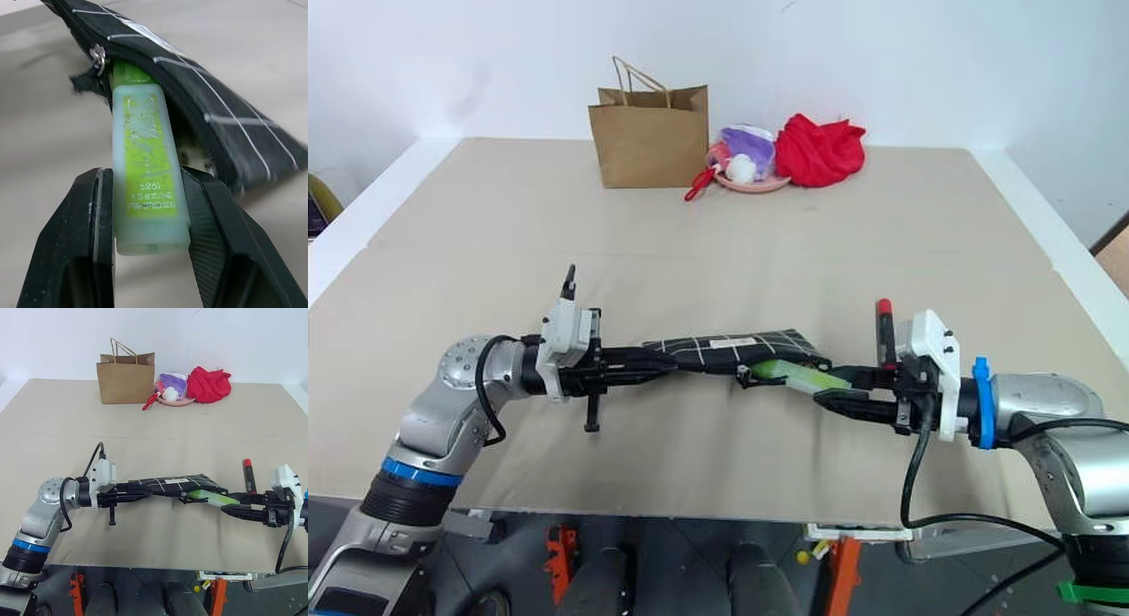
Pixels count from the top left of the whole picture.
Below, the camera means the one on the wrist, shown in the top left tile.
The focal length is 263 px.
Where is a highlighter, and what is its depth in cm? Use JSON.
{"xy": [145, 163], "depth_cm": 9.1}
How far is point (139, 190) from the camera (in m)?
0.084
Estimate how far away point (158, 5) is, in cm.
34.0
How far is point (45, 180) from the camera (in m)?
0.196
